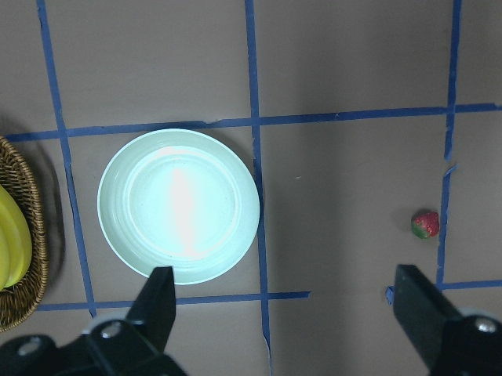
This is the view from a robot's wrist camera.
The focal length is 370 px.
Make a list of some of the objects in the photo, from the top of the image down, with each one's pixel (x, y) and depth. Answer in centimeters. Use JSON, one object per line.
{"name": "white plate", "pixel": [182, 200], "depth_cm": 46.5}
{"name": "red strawberry", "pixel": [425, 225], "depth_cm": 45.7}
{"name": "yellow banana", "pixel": [15, 227], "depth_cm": 43.3}
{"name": "yellow banana", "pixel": [5, 256], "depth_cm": 42.0}
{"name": "brown wicker basket", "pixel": [18, 301], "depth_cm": 47.9}

